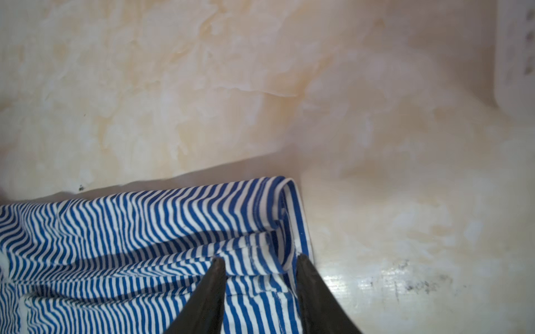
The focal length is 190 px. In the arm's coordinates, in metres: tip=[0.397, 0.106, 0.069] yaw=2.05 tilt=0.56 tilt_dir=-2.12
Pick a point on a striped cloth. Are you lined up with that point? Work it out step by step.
Striped cloth: at (104, 262)
Going straight down, the gripper lands at: (271, 244)
Error right in the image ~ -0.184 m
Error up in the image ~ -0.050 m
Image right, in the arm's axes = (cos(yaw), sin(yaw)) = (cos(2.05), sin(2.05)) = (-0.461, 0.887)
Image up, in the arm's axes = (-sin(yaw), cos(yaw)) = (-0.887, -0.461)
Move = error right * image right + error up * image up = -0.184 * (-0.461, 0.887) + (-0.050) * (-0.887, -0.461) = (0.129, -0.140) m
Target = tip + move = (0.397, 0.106) + (0.129, -0.140) = (0.526, -0.034) m
Distance to move = sqrt(0.129**2 + (-0.140)**2) = 0.190 m
Lined up (within 0.02 m)? 0.190 >= 0.02, so no
